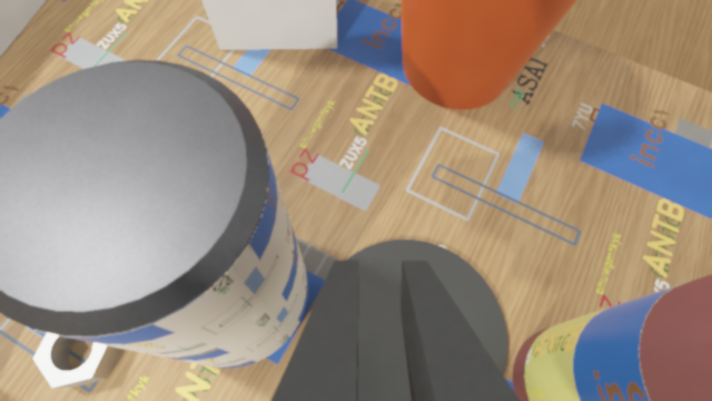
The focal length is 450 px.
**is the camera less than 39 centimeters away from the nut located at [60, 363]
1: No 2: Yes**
2: Yes

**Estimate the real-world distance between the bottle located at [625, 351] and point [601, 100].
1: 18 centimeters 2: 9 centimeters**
1: 18 centimeters

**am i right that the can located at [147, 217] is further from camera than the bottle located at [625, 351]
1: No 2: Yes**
1: No

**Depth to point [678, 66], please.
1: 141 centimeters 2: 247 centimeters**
1: 141 centimeters

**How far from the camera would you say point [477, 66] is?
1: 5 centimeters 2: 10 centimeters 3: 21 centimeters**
3: 21 centimeters

